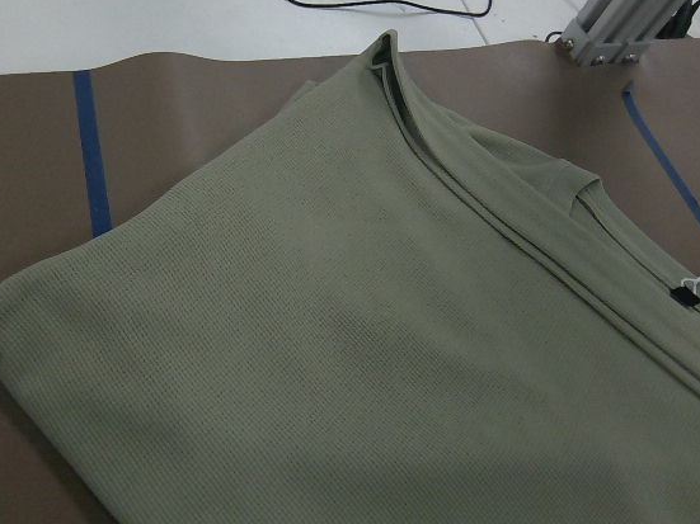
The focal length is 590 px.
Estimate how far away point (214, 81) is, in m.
0.388
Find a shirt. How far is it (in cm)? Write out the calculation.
Position in the image: (363, 334)
Endpoints: (9, 277), (679, 277)
Span in pixels = 679 - 9 = 670 px
Real span ~ 39.6 cm
Distance from the camera = focal length * real span / span in pixels = 590 * 39.6 / 670 = 34.9 cm
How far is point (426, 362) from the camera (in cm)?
31.7
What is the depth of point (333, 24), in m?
0.602
